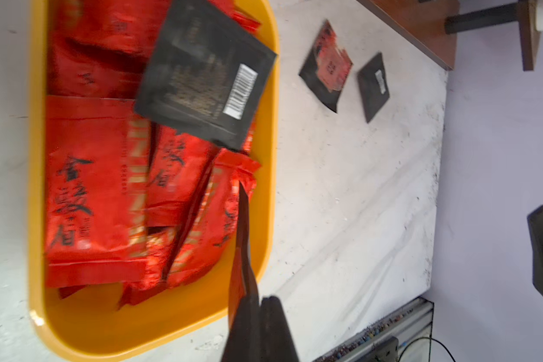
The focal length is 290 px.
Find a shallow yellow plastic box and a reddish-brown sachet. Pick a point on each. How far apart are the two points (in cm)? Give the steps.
Shallow yellow plastic box: at (93, 334), depth ~ 17.2 cm
Reddish-brown sachet: at (95, 131), depth ~ 16.9 cm
Difference in the image plane ~ 11.3 cm
Depth difference = 17.2 - 16.9 = 0.3 cm
Total distance = sqrt(difference in the image plane**2 + depth difference**2) = sqrt(11.3**2 + 0.3**2) = 11.3 cm
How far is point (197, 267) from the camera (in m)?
0.235
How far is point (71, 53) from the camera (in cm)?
17.0
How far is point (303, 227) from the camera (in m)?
0.378
